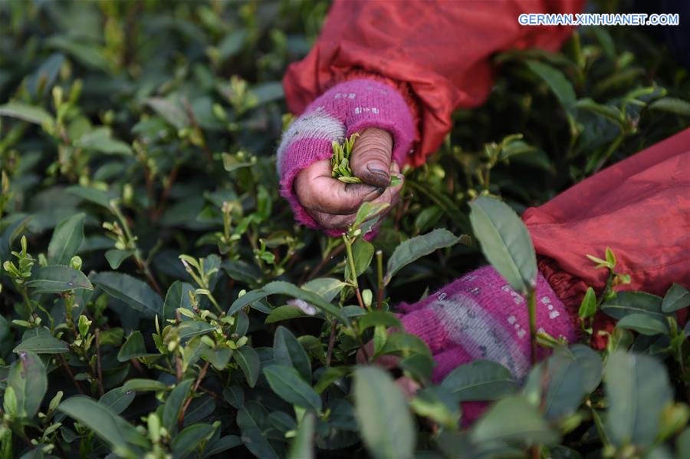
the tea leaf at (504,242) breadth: 3cm
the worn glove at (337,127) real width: 9cm
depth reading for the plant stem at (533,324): 62cm
